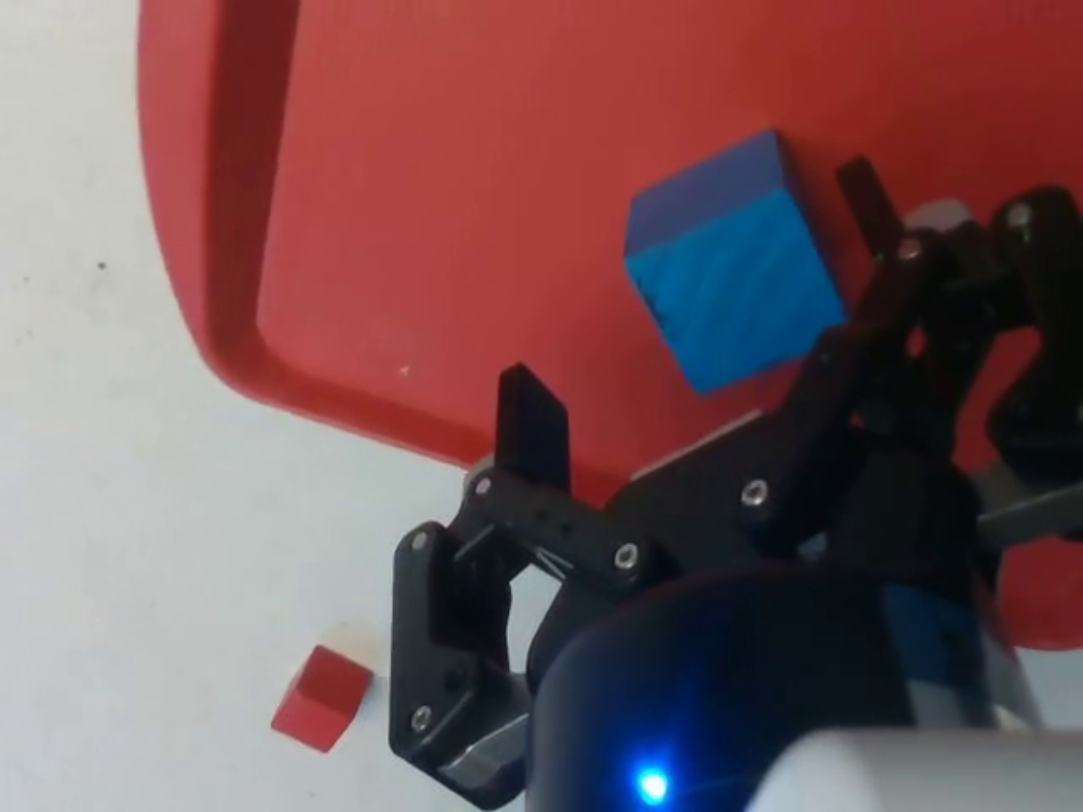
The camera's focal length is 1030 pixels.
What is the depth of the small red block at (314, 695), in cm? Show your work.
Physical span ≈ 3.0 cm
Edges: (291, 684), (353, 715)
Apparent span = √((353 − 291)² + (715 − 684)²) = 69 px
Depth = focal length × physical span ÷ apparent span = 1030 × 3.0 ÷ 69 = 44.8 cm
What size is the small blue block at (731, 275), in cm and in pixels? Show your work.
Physical span ≈ 6.4 cm
Edges: (689, 169), (768, 366)
Apparent span = √((768 − 689)² + (366 − 169)²) = 212 px
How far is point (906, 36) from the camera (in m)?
0.287
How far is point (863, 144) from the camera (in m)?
0.306
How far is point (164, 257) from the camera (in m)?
0.336
